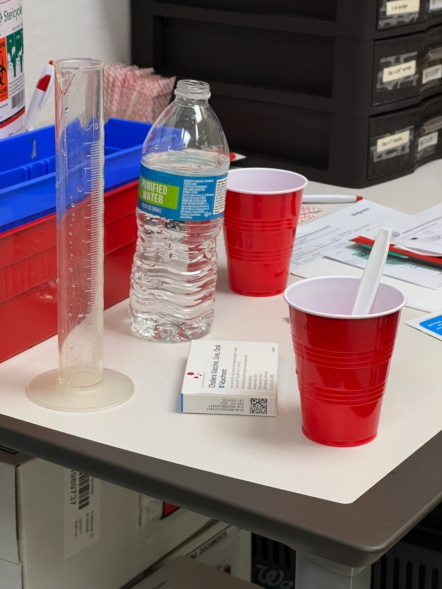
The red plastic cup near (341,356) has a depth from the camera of 77.8 centimeters.
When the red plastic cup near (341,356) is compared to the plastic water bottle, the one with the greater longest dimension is the plastic water bottle.
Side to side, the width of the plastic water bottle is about 6.9 centimeters.
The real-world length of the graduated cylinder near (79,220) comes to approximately 23.6 centimeters.
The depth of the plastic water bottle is 91.2 centimeters.
